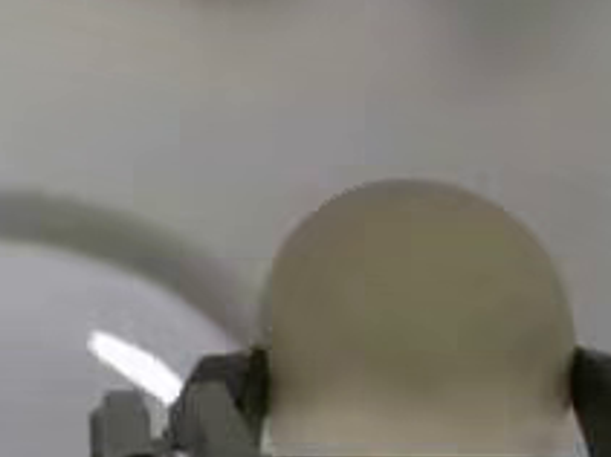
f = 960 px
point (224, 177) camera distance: 18 inches
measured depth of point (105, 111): 18 inches
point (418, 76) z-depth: 19 inches
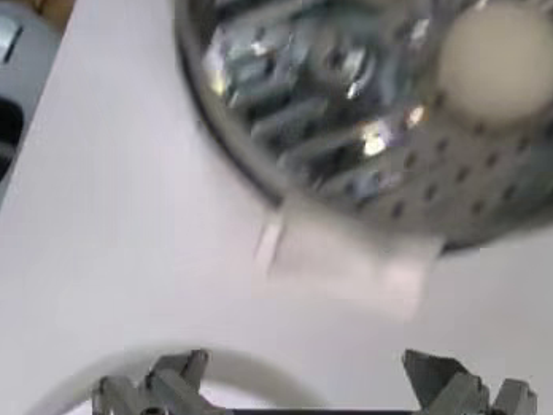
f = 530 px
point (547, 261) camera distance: 19 inches
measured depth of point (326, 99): 13 inches
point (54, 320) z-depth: 17 inches
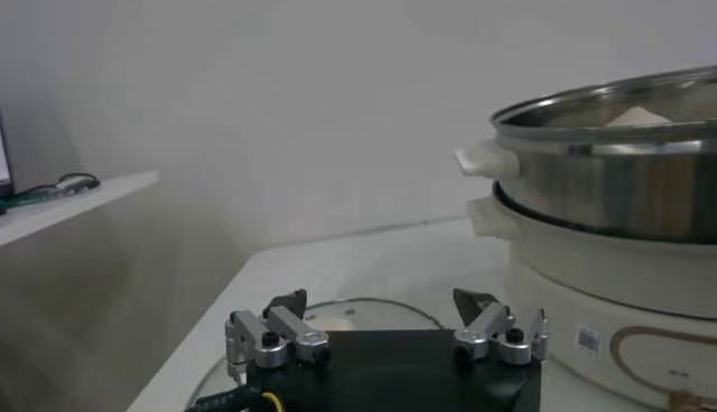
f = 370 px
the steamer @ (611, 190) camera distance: 9 inches
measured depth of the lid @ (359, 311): 18 inches
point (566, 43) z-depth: 23 inches
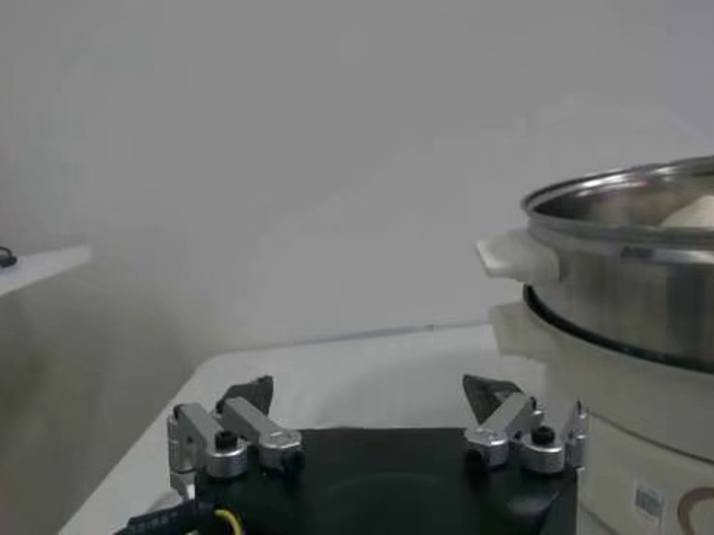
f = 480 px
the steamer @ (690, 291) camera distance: 9 inches
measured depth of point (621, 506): 12 inches
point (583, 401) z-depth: 12 inches
